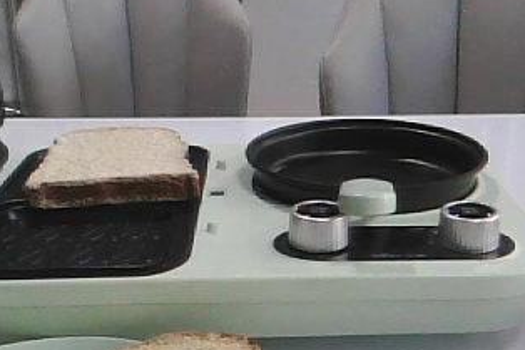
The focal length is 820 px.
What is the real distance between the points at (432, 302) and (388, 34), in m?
1.059
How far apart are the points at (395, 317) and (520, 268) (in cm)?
7.2
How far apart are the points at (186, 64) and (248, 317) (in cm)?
146.1
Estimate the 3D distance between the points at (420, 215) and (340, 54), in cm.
89.4
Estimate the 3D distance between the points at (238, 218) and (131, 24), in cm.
143.0
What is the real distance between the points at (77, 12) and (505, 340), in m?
1.501
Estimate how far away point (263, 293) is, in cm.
42.7
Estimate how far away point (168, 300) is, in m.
0.426
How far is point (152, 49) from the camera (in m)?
1.794
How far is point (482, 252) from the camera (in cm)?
44.5
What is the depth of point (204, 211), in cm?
51.8
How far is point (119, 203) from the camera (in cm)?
52.5
